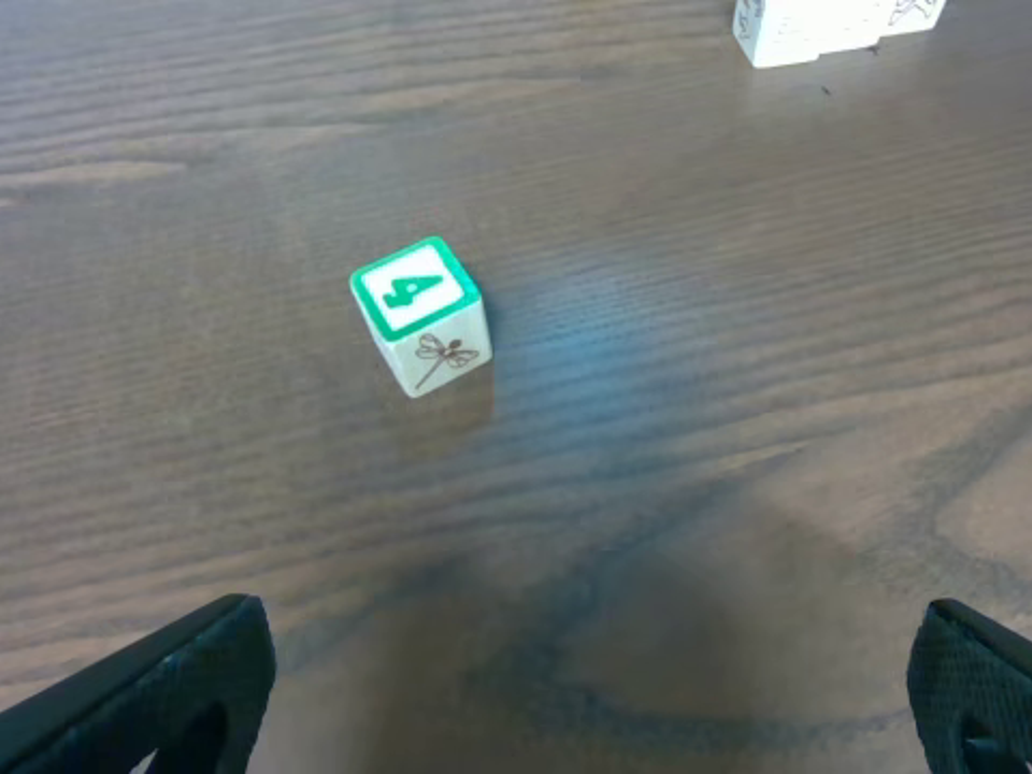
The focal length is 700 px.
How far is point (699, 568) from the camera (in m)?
0.187
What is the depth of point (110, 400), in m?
0.213
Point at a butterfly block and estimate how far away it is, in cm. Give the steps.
Location: (416, 291)
Edge pixels: (397, 252), (454, 377)
Span in pixels = sqrt((454 - 397)^2 + (377 - 252)^2) = 137 px
True span: about 4.0 cm
Distance from the camera = focal length * true span / span in pixels = 700 * 4.0 / 137 = 20.4 cm
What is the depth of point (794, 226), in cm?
24.9
